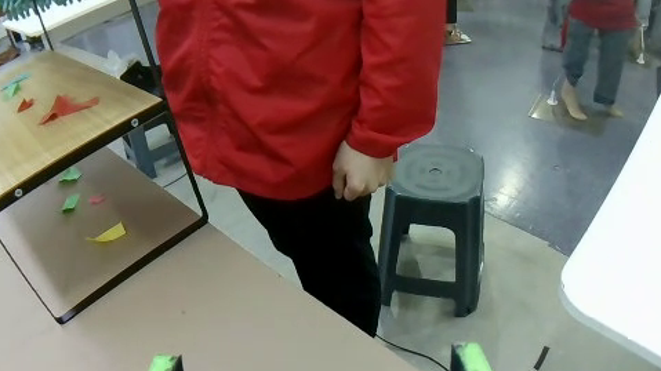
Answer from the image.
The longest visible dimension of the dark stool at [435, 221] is 43.7 centimeters.
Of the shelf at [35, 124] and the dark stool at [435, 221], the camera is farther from the dark stool.
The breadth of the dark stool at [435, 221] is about 28.2 centimeters.
